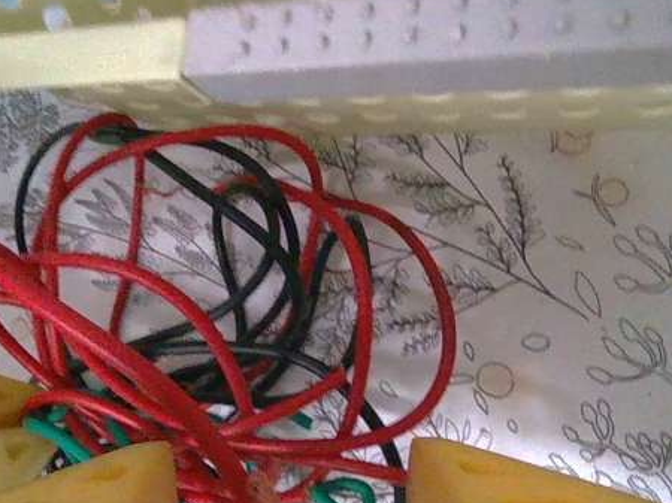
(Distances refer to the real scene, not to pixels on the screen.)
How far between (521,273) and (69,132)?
0.16 meters

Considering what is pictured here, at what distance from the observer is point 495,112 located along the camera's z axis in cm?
13.8

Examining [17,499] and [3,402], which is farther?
[3,402]

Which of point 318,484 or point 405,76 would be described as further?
point 318,484

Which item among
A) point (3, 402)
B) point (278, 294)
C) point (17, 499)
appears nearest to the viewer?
point (17, 499)

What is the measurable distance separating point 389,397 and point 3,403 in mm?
100

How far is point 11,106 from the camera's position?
212mm

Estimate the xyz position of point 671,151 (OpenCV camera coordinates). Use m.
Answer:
(0.080, -0.024, 0.147)

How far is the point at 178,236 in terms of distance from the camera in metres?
0.18

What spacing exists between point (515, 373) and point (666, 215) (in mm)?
52

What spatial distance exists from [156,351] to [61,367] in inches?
1.37

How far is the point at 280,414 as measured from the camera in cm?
13.5

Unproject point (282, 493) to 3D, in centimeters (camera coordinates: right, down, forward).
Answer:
(-1.4, 6.3, 15.1)

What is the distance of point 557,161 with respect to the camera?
0.505 feet

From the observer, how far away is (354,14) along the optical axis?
3.27 inches

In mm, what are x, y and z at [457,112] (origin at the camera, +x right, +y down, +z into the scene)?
(28, -33, 139)

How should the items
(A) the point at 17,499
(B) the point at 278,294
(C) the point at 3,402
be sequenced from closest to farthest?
(A) the point at 17,499 → (C) the point at 3,402 → (B) the point at 278,294

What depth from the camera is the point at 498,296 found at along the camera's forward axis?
154 millimetres

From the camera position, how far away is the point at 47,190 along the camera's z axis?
0.663ft

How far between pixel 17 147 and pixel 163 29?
5.82 inches

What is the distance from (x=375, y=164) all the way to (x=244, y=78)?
3.23 inches

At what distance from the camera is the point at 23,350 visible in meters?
0.15

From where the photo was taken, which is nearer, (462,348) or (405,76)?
(405,76)
